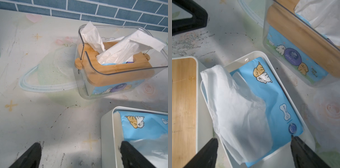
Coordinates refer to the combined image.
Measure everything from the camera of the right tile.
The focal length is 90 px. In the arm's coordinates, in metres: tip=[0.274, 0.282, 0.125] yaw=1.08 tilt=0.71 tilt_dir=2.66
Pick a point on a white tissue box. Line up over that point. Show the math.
White tissue box: at (248, 58)
Where the gripper would land: (252, 134)
Gap right in the image ≈ -0.009 m
Gap up in the image ≈ 0.115 m
Image right, in the arm's axes = (cos(yaw), sin(yaw)) = (cos(1.08), sin(1.08)) = (0.471, 0.882)
Image up, in the arm's axes = (-sin(yaw), cos(yaw)) = (-0.882, 0.471)
Move = gap right * image right + gap up * image up = -0.009 * (0.471, 0.882) + 0.115 * (-0.882, 0.471) = (-0.106, 0.046) m
Goal = tip + move = (0.274, 0.282) + (-0.106, 0.046) = (0.168, 0.328) m
Distance to move = sqrt((-0.106)^2 + 0.046^2) = 0.116 m
Lined up already (within 0.02 m)? 0.116 >= 0.02, so no
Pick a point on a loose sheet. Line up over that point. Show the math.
Loose sheet: at (237, 111)
Where the gripper would land: (252, 134)
Gap right in the image ≈ -0.021 m
Gap up in the image ≈ 0.027 m
Image right, in the arm's axes = (cos(yaw), sin(yaw)) = (cos(1.08), sin(1.08)) = (0.471, 0.882)
Image up, in the arm's axes = (-sin(yaw), cos(yaw)) = (-0.882, 0.471)
Move = gap right * image right + gap up * image up = -0.021 * (0.471, 0.882) + 0.027 * (-0.882, 0.471) = (-0.034, -0.006) m
Goal = tip + move = (0.274, 0.282) + (-0.034, -0.006) = (0.240, 0.276) m
Distance to move = sqrt((-0.034)^2 + (-0.006)^2) = 0.035 m
Lined up already (within 0.02 m)? 0.035 >= 0.02, so no
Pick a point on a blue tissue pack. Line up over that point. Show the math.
Blue tissue pack: at (270, 99)
Where the gripper would land: (252, 134)
Gap right in the image ≈ 0.027 m
Gap up in the image ≈ 0.045 m
Image right, in the arm's axes = (cos(yaw), sin(yaw)) = (cos(1.08), sin(1.08)) = (0.471, 0.882)
Image up, in the arm's axes = (-sin(yaw), cos(yaw)) = (-0.882, 0.471)
Move = gap right * image right + gap up * image up = 0.027 * (0.471, 0.882) + 0.045 * (-0.882, 0.471) = (-0.027, 0.045) m
Goal = tip + move = (0.274, 0.282) + (-0.027, 0.045) = (0.247, 0.327) m
Distance to move = sqrt((-0.027)^2 + 0.045^2) = 0.052 m
Lined up already (within 0.02 m)? 0.052 >= 0.02, so no
